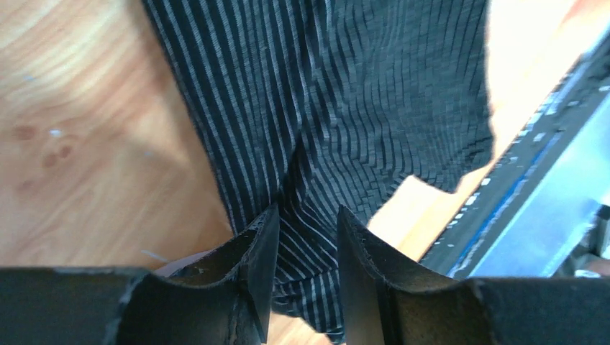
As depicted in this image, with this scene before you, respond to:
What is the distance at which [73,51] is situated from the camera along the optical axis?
0.095m

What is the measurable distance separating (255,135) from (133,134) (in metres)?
0.046

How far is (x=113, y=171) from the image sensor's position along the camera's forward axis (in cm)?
11.6

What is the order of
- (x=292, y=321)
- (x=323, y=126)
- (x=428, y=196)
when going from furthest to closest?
1. (x=428, y=196)
2. (x=292, y=321)
3. (x=323, y=126)

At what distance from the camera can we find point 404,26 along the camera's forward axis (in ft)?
0.521

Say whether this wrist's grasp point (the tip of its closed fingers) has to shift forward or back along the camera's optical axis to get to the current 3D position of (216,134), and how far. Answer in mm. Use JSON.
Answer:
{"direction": "back", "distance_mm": 24}

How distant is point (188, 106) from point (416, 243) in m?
0.222

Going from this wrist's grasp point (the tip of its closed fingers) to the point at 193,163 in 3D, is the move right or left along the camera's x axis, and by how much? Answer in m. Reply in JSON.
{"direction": "left", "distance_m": 0.048}

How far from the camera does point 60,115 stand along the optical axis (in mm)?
100

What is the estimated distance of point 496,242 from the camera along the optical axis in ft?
1.229

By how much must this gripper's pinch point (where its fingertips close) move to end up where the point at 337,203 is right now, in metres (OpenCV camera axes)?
(0.016, -0.002, 0.022)

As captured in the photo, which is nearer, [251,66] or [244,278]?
[244,278]

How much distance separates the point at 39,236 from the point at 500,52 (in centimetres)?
27.8

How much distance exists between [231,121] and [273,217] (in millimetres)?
43

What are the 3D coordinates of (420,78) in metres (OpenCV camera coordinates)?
(0.063, -0.056, 0.177)

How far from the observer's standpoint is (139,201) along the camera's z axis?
0.412 ft

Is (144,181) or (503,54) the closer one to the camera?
(144,181)

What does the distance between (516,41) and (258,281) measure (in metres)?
0.249

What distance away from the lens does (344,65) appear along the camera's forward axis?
144 mm

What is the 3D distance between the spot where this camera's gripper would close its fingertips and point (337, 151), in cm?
3.5

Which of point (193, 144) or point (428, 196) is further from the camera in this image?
point (428, 196)

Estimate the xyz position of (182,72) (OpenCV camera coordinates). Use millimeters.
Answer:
(-46, -37, 111)

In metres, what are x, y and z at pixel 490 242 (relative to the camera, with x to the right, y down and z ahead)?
(0.213, 0.079, 0.364)

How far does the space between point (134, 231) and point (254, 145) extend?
0.204 ft

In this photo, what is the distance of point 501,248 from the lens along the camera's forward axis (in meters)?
0.395

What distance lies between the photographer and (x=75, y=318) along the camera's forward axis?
0.100 feet

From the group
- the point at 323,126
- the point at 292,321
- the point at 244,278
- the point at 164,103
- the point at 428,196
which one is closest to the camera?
the point at 244,278
